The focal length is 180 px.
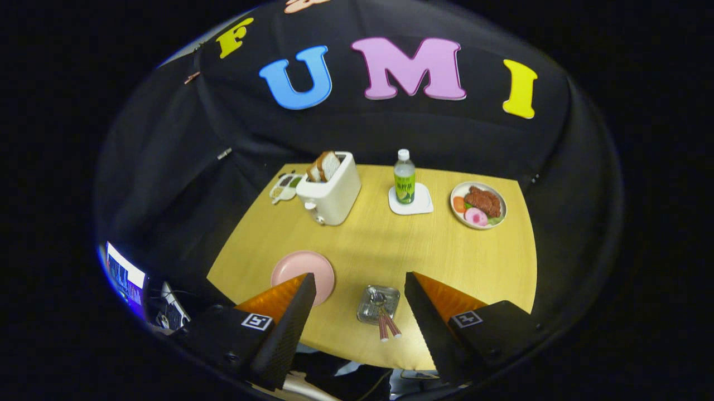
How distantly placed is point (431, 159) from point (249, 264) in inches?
32.62

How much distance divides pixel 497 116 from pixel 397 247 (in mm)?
623

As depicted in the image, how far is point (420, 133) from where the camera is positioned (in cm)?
59.7

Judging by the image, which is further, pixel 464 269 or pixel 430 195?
pixel 430 195

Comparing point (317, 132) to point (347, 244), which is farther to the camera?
point (317, 132)

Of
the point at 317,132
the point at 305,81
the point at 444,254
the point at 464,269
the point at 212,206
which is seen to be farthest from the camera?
the point at 212,206

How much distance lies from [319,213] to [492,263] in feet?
1.732

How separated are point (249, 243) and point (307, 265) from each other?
289mm

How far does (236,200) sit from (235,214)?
100mm

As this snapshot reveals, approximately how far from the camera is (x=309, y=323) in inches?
14.42

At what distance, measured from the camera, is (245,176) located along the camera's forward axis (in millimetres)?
1002

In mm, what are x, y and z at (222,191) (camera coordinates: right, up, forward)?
(-843, 112, 872)

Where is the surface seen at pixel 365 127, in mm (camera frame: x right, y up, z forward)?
(14, 352, 639)

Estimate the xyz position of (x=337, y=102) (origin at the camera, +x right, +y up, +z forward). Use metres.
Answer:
(-0.087, 0.446, 0.562)

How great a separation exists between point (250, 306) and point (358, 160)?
78.3 centimetres

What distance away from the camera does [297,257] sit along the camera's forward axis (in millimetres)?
507

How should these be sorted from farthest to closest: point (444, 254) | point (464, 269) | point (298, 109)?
point (298, 109) → point (444, 254) → point (464, 269)

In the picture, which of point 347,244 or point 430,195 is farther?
point 430,195

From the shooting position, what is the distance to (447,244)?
1.503ft

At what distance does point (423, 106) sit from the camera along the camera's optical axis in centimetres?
49.8

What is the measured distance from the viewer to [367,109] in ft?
1.864

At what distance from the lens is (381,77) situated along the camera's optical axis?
43.8 cm

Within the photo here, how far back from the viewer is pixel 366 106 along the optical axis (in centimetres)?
55.5
